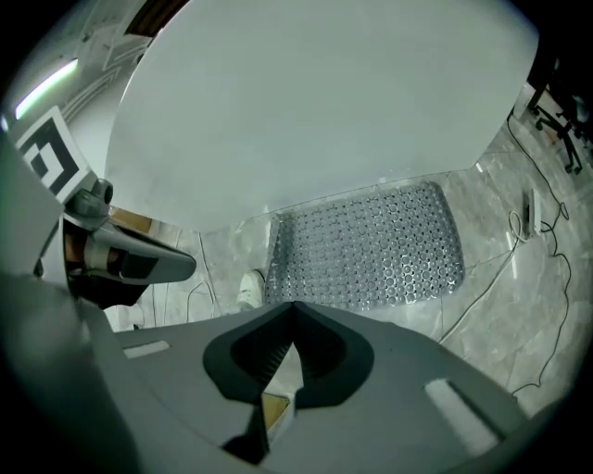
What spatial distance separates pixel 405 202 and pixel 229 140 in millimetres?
524

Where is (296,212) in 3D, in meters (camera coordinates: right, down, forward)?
(-0.003, -0.084, 0.540)

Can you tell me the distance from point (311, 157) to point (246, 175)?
7.31 inches

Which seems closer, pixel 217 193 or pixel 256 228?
pixel 217 193

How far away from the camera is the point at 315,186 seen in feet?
1.461

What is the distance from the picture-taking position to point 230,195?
0.456m

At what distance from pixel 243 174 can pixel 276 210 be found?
0.793 feet

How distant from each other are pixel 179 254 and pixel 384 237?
1.575 feet

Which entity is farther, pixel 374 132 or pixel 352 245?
pixel 352 245

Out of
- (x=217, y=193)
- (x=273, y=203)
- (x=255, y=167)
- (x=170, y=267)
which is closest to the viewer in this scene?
(x=170, y=267)

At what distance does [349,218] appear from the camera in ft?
1.475

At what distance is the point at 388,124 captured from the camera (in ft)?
0.731

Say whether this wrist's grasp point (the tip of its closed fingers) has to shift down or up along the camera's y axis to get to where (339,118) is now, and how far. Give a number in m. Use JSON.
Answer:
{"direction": "up", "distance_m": 0.278}

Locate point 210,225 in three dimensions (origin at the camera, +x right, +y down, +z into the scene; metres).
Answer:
(-0.454, -0.045, 0.675)

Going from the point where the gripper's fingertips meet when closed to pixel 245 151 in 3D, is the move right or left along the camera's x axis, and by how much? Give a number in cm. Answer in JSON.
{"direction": "left", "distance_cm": 11.2}

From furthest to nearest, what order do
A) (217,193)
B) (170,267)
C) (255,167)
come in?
1. (217,193)
2. (255,167)
3. (170,267)

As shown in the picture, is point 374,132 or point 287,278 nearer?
point 374,132

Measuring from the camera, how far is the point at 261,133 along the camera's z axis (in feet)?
0.810

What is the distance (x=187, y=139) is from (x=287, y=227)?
0.414 metres

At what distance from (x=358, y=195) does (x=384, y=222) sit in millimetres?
130

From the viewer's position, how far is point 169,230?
3.581ft

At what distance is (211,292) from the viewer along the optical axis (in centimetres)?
65.0

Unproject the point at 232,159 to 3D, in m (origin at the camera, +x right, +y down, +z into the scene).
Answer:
(-0.159, -0.183, 0.304)

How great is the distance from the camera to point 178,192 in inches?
14.88

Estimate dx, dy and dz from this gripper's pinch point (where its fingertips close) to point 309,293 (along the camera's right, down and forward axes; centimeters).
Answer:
(4.8, 14.5, 34.2)

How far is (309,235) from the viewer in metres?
0.493

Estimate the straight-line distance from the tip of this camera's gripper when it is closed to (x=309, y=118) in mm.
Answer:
298
